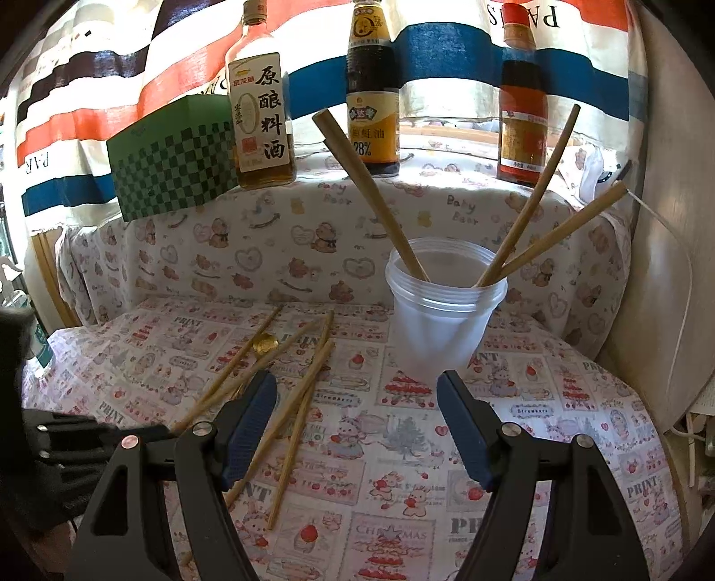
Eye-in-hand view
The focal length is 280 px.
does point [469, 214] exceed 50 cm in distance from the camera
no
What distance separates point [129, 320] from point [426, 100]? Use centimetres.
approx. 49 cm
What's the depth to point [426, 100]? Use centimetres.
approx. 20 cm
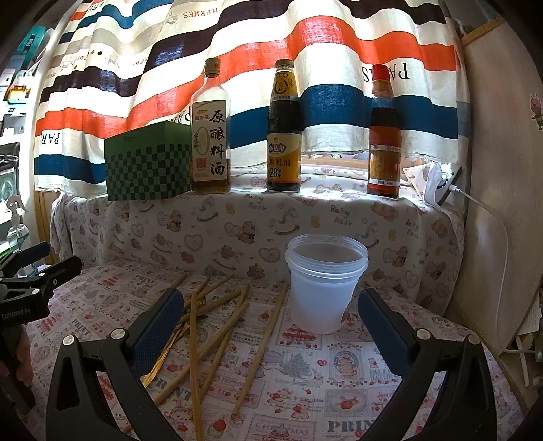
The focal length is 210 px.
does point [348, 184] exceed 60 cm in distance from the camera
no
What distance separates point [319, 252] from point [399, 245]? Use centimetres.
approx. 15 cm
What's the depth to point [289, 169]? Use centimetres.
approx. 33 cm
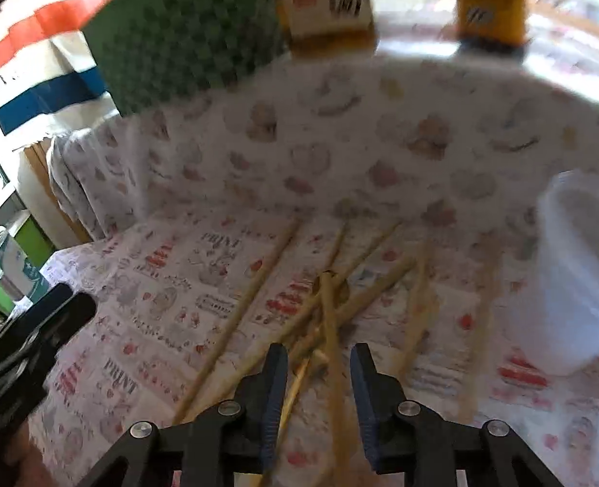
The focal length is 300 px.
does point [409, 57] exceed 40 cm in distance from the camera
no
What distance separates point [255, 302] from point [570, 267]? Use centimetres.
approx. 21 cm
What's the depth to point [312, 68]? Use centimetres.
approx. 19 cm
